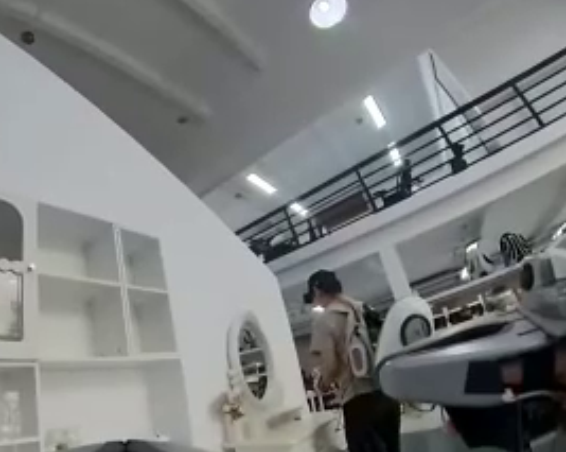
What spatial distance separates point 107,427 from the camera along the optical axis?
3.415 ft

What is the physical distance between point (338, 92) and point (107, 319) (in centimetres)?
657.6

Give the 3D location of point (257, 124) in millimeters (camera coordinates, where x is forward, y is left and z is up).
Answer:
(6488, 415, 1984)

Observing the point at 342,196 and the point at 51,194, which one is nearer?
the point at 51,194

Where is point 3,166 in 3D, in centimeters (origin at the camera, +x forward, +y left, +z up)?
(114.0, 127.0, 36.0)

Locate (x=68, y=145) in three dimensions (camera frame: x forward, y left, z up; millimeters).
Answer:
(1628, 1212, 547)

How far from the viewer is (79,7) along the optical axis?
12.509 feet

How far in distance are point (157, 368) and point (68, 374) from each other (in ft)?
1.471

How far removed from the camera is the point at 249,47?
5523 millimetres

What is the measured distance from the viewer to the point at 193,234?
2382mm

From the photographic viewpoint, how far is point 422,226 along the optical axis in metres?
4.990

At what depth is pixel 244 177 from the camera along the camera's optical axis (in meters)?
6.783

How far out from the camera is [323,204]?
20.137 ft

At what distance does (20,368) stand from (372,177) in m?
5.870

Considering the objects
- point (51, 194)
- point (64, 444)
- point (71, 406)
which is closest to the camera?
point (64, 444)

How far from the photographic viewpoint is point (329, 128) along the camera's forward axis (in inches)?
277.72

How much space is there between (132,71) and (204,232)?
3.991 metres

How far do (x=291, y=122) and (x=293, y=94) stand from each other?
530mm

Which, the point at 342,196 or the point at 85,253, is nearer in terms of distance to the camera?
the point at 85,253

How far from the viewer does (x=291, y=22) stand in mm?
5376

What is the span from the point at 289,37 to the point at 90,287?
5.754m

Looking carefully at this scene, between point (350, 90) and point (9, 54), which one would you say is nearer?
point (9, 54)

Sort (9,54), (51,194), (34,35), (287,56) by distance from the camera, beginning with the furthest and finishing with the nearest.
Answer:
1. (287,56)
2. (34,35)
3. (9,54)
4. (51,194)
